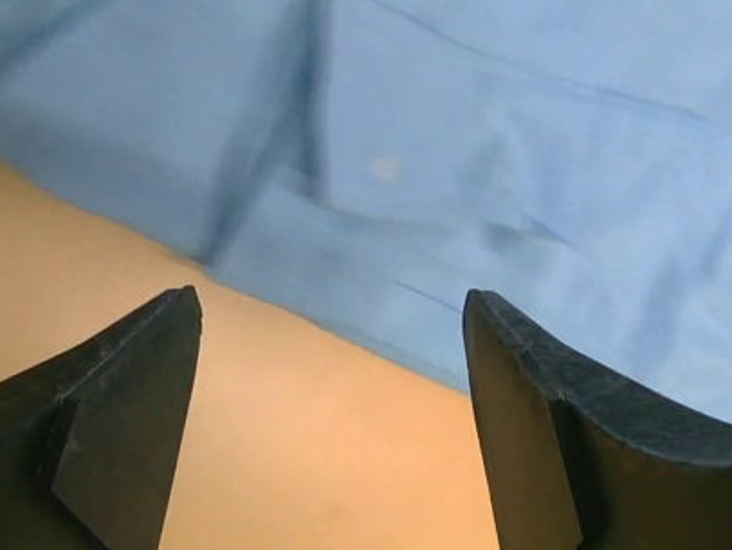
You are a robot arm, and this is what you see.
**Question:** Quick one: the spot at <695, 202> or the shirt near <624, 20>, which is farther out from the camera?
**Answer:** It would be the spot at <695, 202>.

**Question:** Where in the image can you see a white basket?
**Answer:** I don't see any white basket in this image.

